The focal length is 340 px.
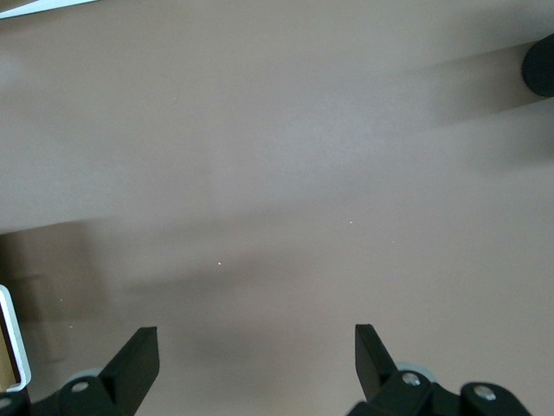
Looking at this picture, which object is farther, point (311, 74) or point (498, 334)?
point (498, 334)

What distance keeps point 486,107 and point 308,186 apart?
327mm

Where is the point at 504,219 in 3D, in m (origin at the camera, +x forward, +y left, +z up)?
(0.579, -0.392, -0.018)

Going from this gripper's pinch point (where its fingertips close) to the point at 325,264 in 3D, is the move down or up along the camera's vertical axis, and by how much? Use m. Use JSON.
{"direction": "down", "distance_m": 0.039}

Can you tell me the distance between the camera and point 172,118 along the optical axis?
581 millimetres

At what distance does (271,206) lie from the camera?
0.592 meters

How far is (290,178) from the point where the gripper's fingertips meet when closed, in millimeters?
437

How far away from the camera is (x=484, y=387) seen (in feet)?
0.310

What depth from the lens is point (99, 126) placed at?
587 millimetres

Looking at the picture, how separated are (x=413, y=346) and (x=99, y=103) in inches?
28.00

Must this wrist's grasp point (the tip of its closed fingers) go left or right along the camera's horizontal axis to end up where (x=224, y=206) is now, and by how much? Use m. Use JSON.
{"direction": "left", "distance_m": 0.086}

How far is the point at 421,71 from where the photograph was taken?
1.823 feet

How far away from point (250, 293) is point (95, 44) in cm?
51.2

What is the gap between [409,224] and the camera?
1.924 ft

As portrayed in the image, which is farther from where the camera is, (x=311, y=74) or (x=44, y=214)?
(x=44, y=214)

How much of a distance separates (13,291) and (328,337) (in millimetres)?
601

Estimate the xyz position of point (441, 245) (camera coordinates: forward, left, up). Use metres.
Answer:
(0.589, -0.287, -0.064)

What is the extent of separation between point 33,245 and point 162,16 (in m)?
0.474

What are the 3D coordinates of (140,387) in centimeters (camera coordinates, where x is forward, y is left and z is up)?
(13.2, 5.5, -7.1)

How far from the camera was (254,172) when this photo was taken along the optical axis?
58.6 cm

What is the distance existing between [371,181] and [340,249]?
0.428 feet

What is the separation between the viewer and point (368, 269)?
0.599 meters

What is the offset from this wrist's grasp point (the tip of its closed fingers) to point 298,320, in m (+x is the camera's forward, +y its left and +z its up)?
(0.451, -0.046, -0.144)

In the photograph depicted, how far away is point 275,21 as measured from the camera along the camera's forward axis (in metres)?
0.555

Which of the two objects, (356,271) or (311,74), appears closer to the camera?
(311,74)
